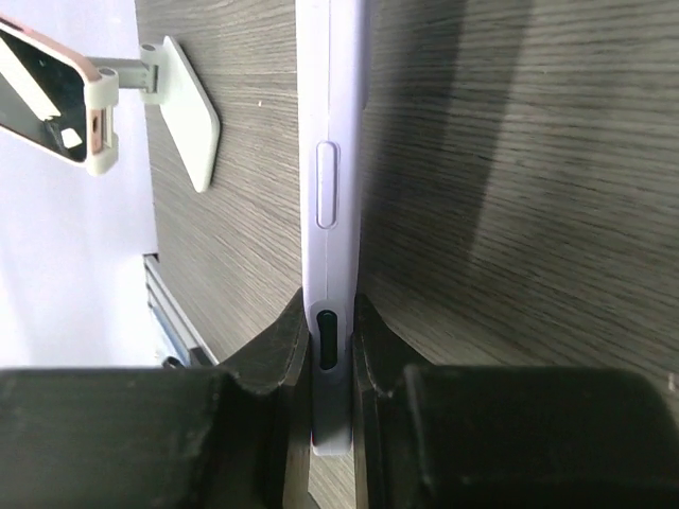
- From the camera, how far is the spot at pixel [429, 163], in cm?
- 13.0 cm from the camera.
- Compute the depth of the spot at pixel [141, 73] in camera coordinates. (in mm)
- That's 303 mm.
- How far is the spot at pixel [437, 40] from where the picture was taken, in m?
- That's 0.120 m.
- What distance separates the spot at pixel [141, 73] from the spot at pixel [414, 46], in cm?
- Estimated: 25.3 cm.
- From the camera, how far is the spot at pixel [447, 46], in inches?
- Looks like 4.6 in.
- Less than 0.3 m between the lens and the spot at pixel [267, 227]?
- yes
